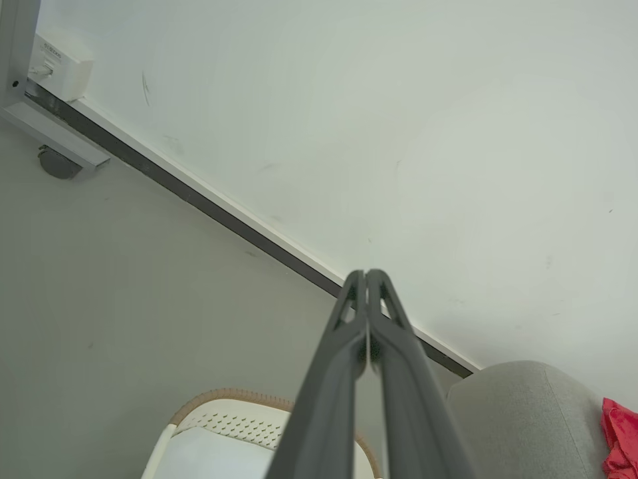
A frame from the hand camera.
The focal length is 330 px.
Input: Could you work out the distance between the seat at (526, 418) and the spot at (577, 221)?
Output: 16.7 inches
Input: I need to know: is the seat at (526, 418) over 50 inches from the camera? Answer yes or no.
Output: no
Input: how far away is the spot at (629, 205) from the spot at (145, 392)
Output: 37.2 inches
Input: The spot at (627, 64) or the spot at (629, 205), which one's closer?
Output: the spot at (627, 64)
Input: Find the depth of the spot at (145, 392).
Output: 19.1 inches
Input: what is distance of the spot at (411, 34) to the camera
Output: 20.8 inches
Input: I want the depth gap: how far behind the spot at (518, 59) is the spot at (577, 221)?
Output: 4.6 inches
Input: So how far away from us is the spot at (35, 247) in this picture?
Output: 21.2 inches
